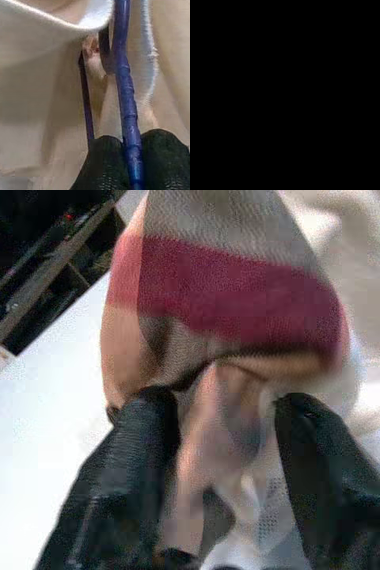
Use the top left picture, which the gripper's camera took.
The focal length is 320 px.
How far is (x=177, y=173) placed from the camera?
6.9 cm

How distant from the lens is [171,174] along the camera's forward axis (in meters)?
0.069

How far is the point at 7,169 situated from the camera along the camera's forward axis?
183 mm

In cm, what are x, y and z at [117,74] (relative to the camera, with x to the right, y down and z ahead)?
(0.7, -0.6, 10.2)

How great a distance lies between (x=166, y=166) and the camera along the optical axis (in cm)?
7.2

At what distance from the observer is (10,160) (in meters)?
0.176

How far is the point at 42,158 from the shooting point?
18.3cm

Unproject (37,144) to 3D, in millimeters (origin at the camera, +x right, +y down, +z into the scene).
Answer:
(-32, 28, 175)

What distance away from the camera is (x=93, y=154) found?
81 mm

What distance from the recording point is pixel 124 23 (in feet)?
0.340

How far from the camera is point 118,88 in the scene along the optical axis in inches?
3.97
